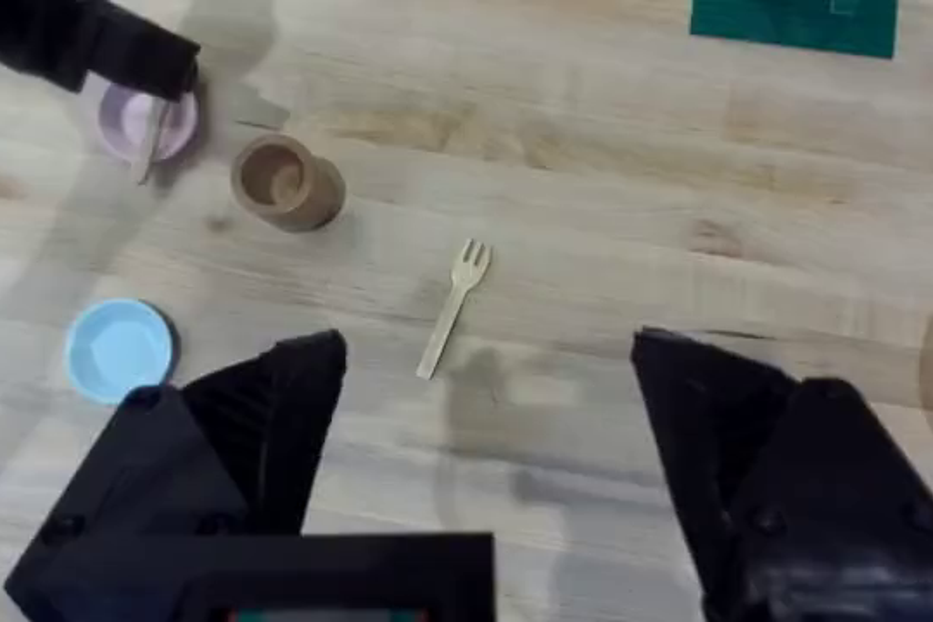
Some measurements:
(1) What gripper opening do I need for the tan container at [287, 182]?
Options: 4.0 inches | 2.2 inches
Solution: 2.2 inches
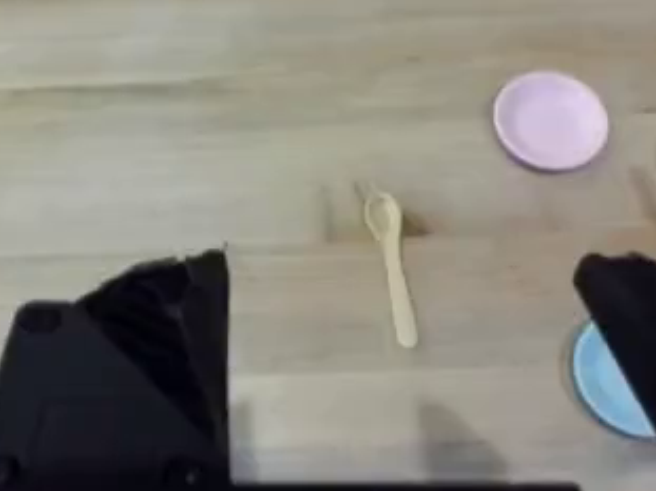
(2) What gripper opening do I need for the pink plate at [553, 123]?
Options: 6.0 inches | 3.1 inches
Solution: 3.1 inches
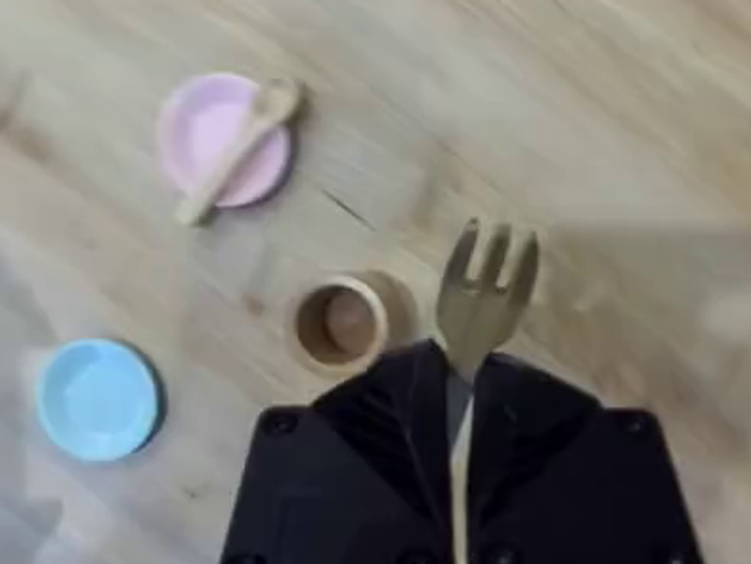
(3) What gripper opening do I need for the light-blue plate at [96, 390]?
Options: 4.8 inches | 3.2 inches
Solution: 3.2 inches
